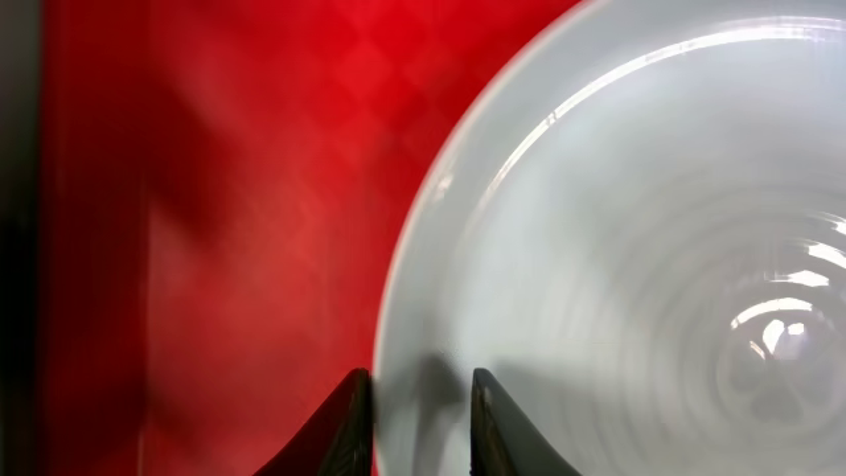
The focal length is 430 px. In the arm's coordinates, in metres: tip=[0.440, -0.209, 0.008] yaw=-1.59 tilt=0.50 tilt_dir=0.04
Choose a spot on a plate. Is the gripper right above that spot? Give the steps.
Plate: at (617, 269)
Where the gripper would land: (420, 381)
Gap right in the picture ≈ 0.046 m
Gap up in the picture ≈ 0.027 m
Picture right, in the arm's axes = (cos(yaw), sin(yaw)) = (cos(-1.59), sin(-1.59)) = (-0.019, -1.000)
Picture up, in the arm's axes = (-sin(yaw), cos(yaw)) = (1.000, -0.019)
Move = gap right × picture right + gap up × picture up = 0.046 × (-0.019, -1.000) + 0.027 × (1.000, -0.019) = (0.026, -0.047) m
Goal = tip + move = (0.440, -0.209) + (0.026, -0.047) = (0.466, -0.256) m
Length of the move = √(0.026² + (-0.047)²) = 0.054 m
Lined up (within 0.02 m)? 0.054 ≥ 0.02, so no
